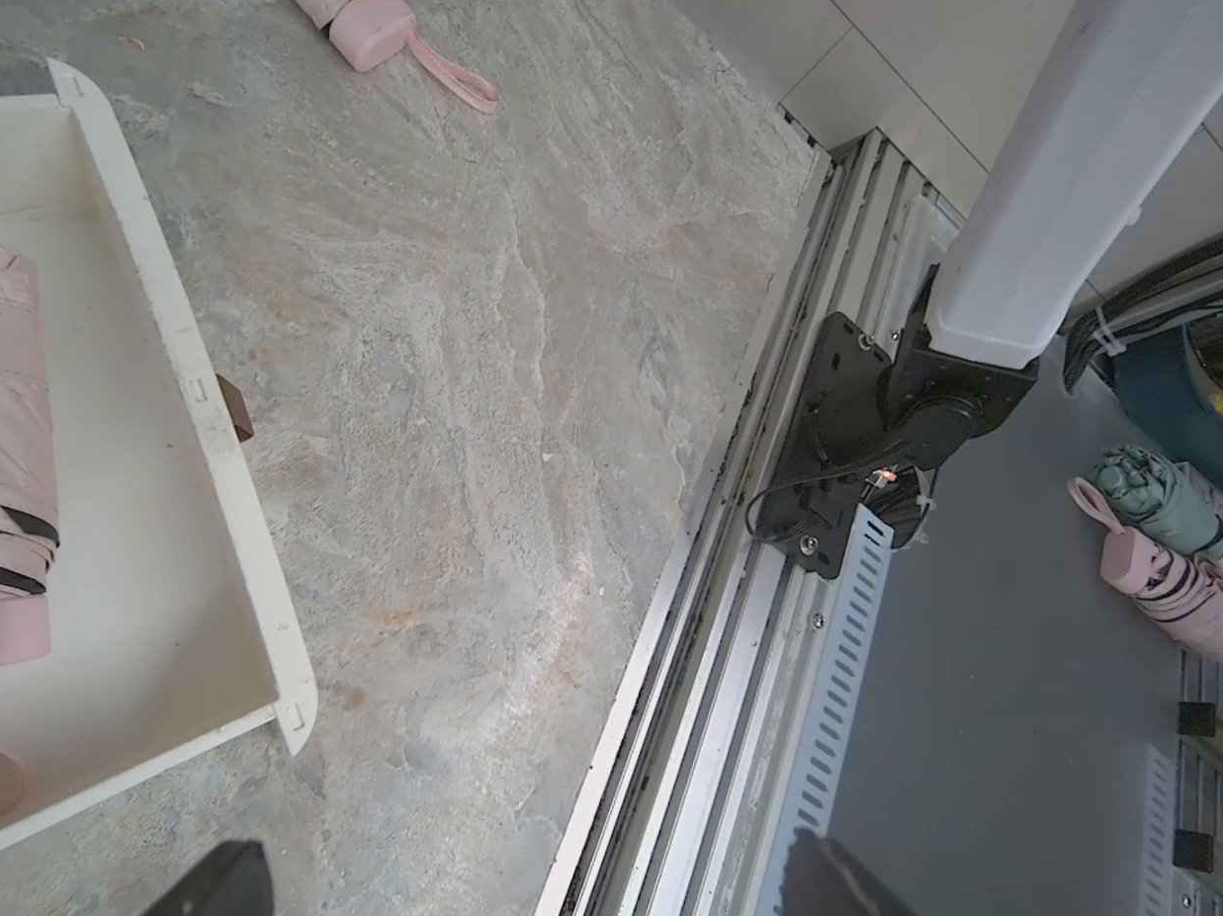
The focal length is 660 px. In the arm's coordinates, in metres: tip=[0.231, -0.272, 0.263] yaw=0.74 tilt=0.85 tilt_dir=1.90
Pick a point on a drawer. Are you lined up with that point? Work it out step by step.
Drawer: pixel (183, 357)
Spot straight below the gripper: (309, 748)
Error right in the image ≈ -0.070 m
Error up in the image ≈ 0.141 m
Image right, in the arm's axes = (cos(yaw), sin(yaw)) = (cos(0.74), sin(0.74)) = (0.738, 0.674)
Image up, in the arm's axes = (-sin(yaw), cos(yaw)) = (-0.674, 0.738)
Move = error right × image right + error up × image up = -0.070 × (0.738, 0.674) + 0.141 × (-0.674, 0.738) = (-0.147, 0.057) m
New position = tip + move = (0.231, -0.272) + (-0.147, 0.057) = (0.084, -0.215) m
Distance to move = √((-0.147)² + 0.057²) = 0.158 m
Lined up (within 0.02 m)? 0.158 ≥ 0.02, so no
